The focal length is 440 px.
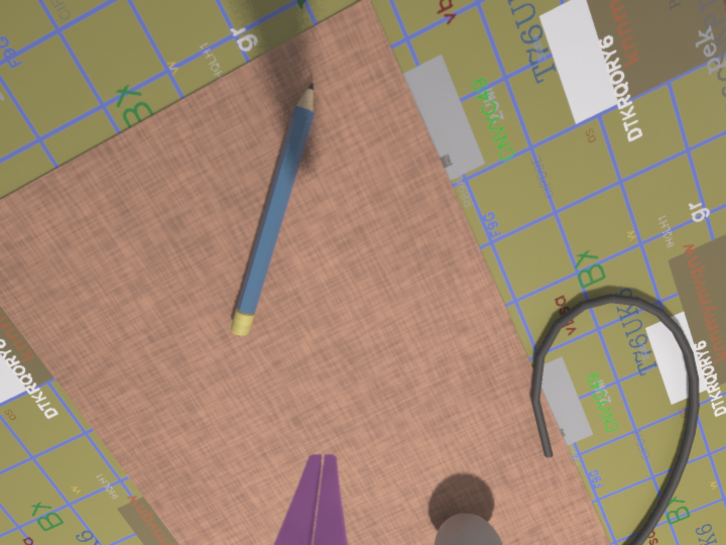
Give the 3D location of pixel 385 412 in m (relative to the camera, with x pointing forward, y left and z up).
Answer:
(0.270, -0.014, -0.086)

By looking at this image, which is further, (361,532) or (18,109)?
(361,532)

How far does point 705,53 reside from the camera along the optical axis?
227mm

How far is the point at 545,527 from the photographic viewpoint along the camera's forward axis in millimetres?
294

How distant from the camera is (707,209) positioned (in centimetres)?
24.7

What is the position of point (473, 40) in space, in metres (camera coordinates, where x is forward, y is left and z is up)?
(0.222, -0.056, 0.118)

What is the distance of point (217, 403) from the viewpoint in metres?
0.27

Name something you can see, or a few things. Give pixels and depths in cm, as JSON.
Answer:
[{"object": "pencil", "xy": [274, 212], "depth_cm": 22.9}]

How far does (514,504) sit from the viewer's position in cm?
28.9

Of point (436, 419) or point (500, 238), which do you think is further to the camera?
point (436, 419)

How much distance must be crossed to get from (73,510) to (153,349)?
129 millimetres

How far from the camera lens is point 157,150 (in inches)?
9.04

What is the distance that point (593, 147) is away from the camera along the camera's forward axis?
237 mm

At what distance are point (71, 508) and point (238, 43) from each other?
0.990ft

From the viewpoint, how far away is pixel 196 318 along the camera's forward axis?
0.25 metres

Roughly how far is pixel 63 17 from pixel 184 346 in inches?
7.04

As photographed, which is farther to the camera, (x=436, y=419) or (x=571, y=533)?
(x=571, y=533)

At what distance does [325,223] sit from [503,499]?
0.21 m
